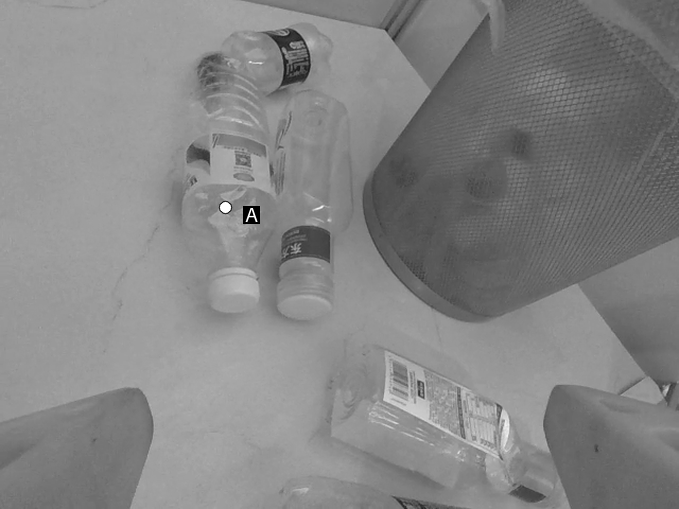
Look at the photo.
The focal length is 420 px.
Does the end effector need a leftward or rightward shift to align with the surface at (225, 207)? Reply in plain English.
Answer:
Left.
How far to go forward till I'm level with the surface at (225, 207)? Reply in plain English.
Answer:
Close to 189 millimetres.
